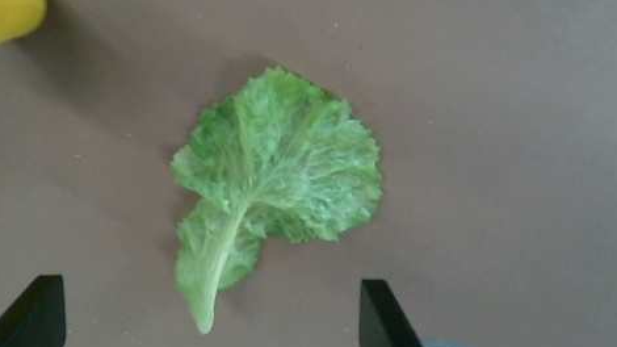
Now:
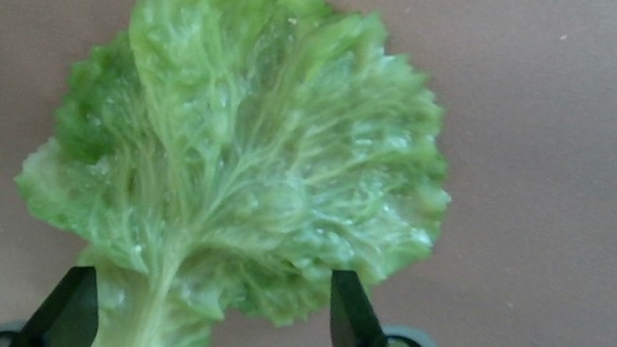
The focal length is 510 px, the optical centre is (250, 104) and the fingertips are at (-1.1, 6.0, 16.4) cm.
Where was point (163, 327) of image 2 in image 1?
[236, 241]
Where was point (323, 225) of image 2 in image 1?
[316, 200]
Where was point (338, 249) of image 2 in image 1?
[323, 212]
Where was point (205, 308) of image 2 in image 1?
[257, 232]
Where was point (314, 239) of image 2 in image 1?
[311, 206]
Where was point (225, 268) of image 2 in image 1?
[267, 213]
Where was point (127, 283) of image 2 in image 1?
[220, 218]
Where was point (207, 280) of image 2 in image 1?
[258, 218]
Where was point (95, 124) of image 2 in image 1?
[209, 140]
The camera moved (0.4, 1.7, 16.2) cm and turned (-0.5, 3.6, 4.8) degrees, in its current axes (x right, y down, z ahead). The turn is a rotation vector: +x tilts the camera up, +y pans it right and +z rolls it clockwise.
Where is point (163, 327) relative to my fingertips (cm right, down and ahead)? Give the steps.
Same point in image 1: (236, 241)
Lens distortion: small
With the camera's turn undone = (236, 241) rotated by (0.5, -3.6, -4.8) degrees = (215, 239)
Disparity in y = 239 - 327 = -88 px
Pixels from centre = 239 - 104 = 135 px
Depth = (focal length * move down - pixels from centre * move ahead) / disparity = (510 * 1.7 - 135 * 16.2) / (-88) = (867 - 2187) / (-88) = -1320 / (-88) = 15.0 cm
Right of the camera = (x - centre x) * depth / focal length = (163 - 250) * 15.0 / 510 = -2.6 cm
Down from the camera = (y - centre y) * depth / focal length = (327 - 104) * 15.0 / 510 = 6.6 cm
From the fingertips = (right, down, depth) - fingertips = (-2.6, 6.6, 15.0) - (-1.1, 6.0, 16.4) = (-1.5, 0.6, -1.4) cm
Is that point where the fingertips would close? yes
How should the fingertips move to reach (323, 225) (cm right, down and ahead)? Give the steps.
Same point in image 1: (316, 200)
Lens distortion: small, but the point shifts too little to triangulate reliably
Depth ≈ 14.6 cm
Right of the camera = (x - centre x) * depth / focal length = (323 - 250) * 14.6 / 510 = 2.1 cm
Down from the camera = (y - centre y) * depth / focal length = (225 - 104) * 14.6 / 510 = 3.5 cm
From the fingertips = (right, down, depth) - fingertips = (2.1, 3.5, 14.6) - (-1.1, 6.0, 16.4) = (3.2, -2.5, -1.8) cm
Is that point where the fingertips would close? no
